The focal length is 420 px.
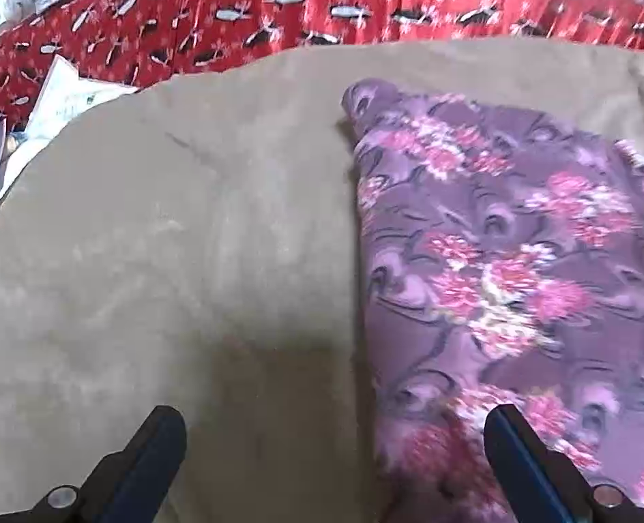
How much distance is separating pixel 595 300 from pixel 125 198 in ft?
1.138

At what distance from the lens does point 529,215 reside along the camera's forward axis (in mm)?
203

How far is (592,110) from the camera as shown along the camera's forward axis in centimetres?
31.8

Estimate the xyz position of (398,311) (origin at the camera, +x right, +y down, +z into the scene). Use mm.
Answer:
(32, 21, 175)

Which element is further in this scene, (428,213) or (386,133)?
(386,133)

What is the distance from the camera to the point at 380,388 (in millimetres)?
162

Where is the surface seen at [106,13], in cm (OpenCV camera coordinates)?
(-33.1, -38.8, 50.3)

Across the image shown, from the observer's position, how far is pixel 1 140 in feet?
1.791

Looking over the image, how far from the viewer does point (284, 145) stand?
1.090 feet

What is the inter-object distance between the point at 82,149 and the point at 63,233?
14.6 cm

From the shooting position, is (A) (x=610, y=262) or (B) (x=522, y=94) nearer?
(A) (x=610, y=262)

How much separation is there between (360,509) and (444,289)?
105mm

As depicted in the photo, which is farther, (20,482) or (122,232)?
(122,232)

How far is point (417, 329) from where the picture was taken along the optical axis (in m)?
0.169

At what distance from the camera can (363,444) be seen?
0.580ft

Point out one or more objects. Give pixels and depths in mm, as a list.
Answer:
- beige blanket [150,258]: 279 mm

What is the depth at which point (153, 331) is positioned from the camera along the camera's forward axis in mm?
240

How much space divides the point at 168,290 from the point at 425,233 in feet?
0.531
